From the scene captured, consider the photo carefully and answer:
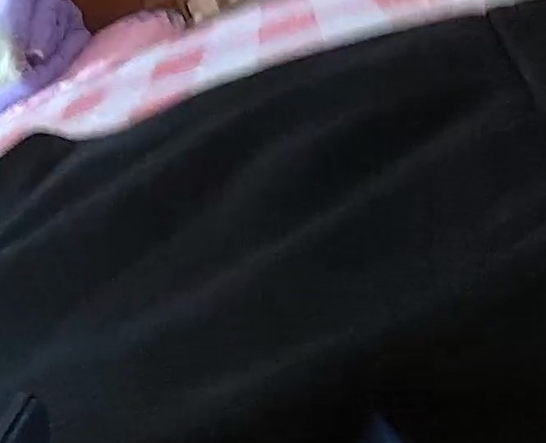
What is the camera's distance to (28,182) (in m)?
0.313

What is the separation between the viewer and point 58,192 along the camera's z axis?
0.276 metres

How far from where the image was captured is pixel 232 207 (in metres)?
0.205

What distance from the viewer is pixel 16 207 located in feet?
0.965

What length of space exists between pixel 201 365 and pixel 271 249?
0.046 m

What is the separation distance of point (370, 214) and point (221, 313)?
0.193 feet

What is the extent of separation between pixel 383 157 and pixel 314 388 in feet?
0.319

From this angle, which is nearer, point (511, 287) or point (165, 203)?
point (511, 287)

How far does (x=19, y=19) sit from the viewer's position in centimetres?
123.1

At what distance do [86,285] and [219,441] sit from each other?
10.7 cm

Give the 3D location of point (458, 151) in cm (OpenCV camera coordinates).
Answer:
(6.6, -2.6, 17.2)

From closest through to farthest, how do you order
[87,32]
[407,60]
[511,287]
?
[511,287] → [407,60] → [87,32]

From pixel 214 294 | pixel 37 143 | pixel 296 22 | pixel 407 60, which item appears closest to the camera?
pixel 214 294

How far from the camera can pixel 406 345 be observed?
4.97 inches

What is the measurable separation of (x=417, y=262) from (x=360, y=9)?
1.179 feet

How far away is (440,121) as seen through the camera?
0.191 m

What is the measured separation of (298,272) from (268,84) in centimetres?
13.7

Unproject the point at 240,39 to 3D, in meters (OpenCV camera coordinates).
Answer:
(-0.028, -0.181, 0.484)

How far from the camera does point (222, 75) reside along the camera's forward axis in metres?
0.417

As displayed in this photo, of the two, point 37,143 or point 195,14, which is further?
point 195,14

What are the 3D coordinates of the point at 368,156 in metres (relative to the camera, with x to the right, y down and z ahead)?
(0.037, -0.025, 0.193)

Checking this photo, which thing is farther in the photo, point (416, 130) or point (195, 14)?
point (195, 14)

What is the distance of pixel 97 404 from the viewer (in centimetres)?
15.2
